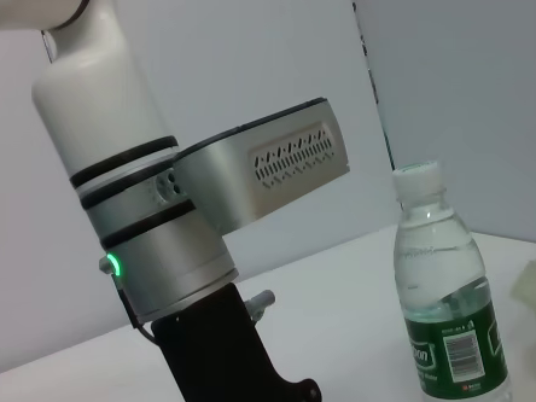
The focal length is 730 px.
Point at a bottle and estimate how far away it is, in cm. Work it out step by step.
Position in the image: (448, 326)
Opposite edges: (402, 310), (489, 289)
Size in pixels = √((489 - 402)² + (310 - 289)²) = 89 px
Actual size ≈ 5.8 cm
Depth = focal length × actual size / size in pixels = 730 × 5.8 / 89 = 47.6 cm
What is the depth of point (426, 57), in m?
0.91
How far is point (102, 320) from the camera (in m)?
0.91
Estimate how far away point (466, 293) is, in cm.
46.4
